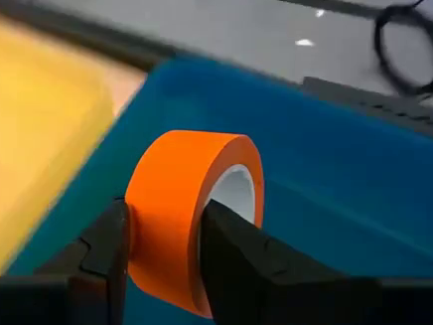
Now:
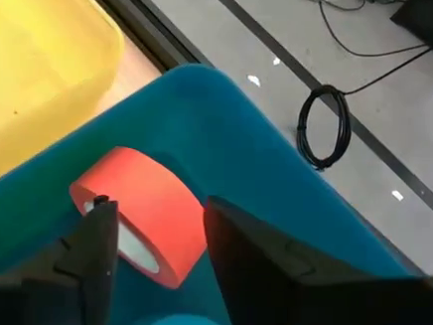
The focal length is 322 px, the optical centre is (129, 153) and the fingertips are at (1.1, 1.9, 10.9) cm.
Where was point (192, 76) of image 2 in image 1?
[172, 70]
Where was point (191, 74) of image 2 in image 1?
[169, 69]
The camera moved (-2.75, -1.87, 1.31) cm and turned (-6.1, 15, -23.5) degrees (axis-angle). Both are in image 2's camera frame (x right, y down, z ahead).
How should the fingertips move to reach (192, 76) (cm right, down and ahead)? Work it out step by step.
Match in image 1: (172, 70)
Lens distortion: small
Without the rotation = (172, 70) rotated by (6.1, -15, 23.5) degrees = (127, 42)
Disparity in x = 127 - 192 = -65 px
Pixels from centre = 127 - 129 = -2 px
Depth = (focal length × move right - pixels from centre × move ahead) / disparity = (322 × (-2.75) - (-2) × 1.31) / (-65) = (-885.5 - (-2.62)) / (-65) = -882.88 / (-65) = 13.6 cm
Right of the camera = (x - centre x) × depth / focal length = (192 - 129) × 13.6 / 322 = 2.7 cm
Down from the camera = (y - centre y) × depth / focal length = (76 - 153) × 13.6 / 322 = -3.3 cm
From the fingertips = (right, down, depth) - fingertips = (2.7, -3.3, 13.6) - (1.1, 1.9, 10.9) = (1.6, -5.2, 2.7) cm
Between the fingers? no
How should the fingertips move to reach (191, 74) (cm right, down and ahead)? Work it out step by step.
Match in image 1: (169, 69)
Lens distortion: small
Without the rotation = (169, 69) rotated by (6.1, -15, 23.5) degrees = (125, 40)
Disparity in x = 125 - 191 = -66 px
Pixels from centre = 125 - 129 = -4 px
Depth = (focal length × move right - pixels from centre × move ahead) / disparity = (322 × (-2.75) - (-4) × 1.31) / (-66) = (-885.5 - (-5.24)) / (-66) = -880.26 / (-66) = 13.3 cm
Right of the camera = (x - centre x) × depth / focal length = (191 - 129) × 13.3 / 322 = 2.6 cm
Down from the camera = (y - centre y) × depth / focal length = (74 - 153) × 13.3 / 322 = -3.3 cm
From the fingertips = (right, down, depth) - fingertips = (2.6, -3.3, 13.3) - (1.1, 1.9, 10.9) = (1.5, -5.2, 2.4) cm
Between the fingers? no
